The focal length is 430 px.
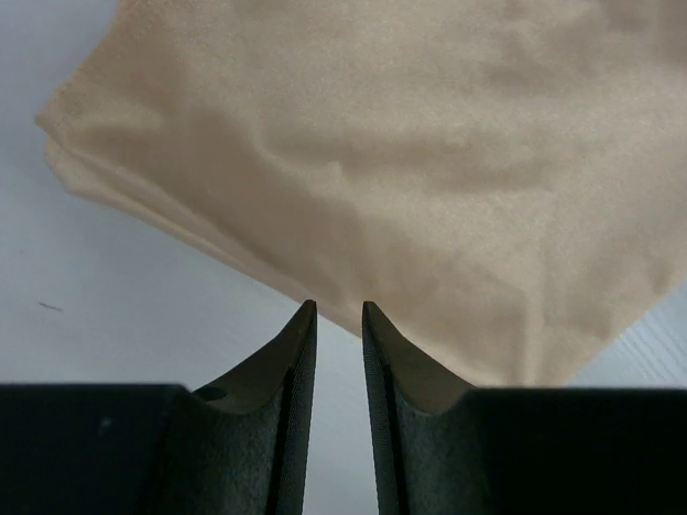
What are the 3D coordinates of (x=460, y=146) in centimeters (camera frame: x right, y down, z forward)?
(4.7, -4.5, 17.4)

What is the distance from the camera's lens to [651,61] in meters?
0.161

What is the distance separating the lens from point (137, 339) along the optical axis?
212 millimetres

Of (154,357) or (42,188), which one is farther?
(154,357)

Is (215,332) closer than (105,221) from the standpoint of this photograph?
No

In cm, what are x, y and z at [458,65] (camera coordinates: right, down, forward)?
(4.3, -7.2, 16.2)

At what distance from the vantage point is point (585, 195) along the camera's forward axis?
0.182 meters

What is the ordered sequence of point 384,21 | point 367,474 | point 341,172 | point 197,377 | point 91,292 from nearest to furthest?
point 384,21
point 341,172
point 91,292
point 197,377
point 367,474

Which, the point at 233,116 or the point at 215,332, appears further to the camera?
the point at 215,332

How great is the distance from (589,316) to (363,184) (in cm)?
13.0

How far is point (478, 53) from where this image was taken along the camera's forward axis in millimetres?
160

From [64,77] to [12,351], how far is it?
139 millimetres

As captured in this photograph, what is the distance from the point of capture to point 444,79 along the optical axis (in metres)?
0.164

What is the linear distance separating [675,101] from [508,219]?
0.076 meters

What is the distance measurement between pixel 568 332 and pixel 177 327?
0.632 feet

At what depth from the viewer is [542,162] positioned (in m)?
0.177

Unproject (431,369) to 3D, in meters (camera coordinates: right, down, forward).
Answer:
(0.018, 0.023, 0.089)

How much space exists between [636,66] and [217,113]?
16.2 centimetres

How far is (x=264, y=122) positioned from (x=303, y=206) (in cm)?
3.7

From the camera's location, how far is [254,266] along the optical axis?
0.196 meters

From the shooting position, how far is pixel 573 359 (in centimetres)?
21.9

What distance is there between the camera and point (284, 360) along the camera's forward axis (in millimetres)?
93

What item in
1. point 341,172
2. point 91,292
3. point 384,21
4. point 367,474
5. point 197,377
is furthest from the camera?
point 367,474
